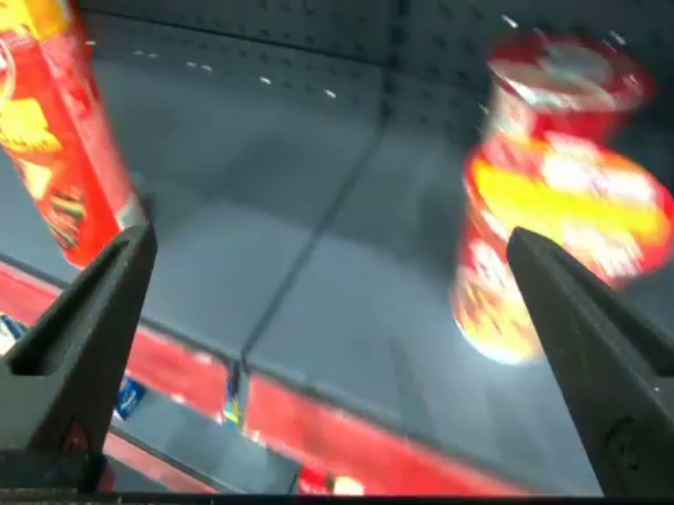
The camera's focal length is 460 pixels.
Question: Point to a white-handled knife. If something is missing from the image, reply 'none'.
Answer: none

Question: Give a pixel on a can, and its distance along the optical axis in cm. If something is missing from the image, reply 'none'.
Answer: x=40, y=133, 24.3 cm

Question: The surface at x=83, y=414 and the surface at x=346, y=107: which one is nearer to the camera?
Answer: surface at x=83, y=414

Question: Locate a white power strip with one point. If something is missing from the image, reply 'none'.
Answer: none

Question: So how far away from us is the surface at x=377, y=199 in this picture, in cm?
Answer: 40.0

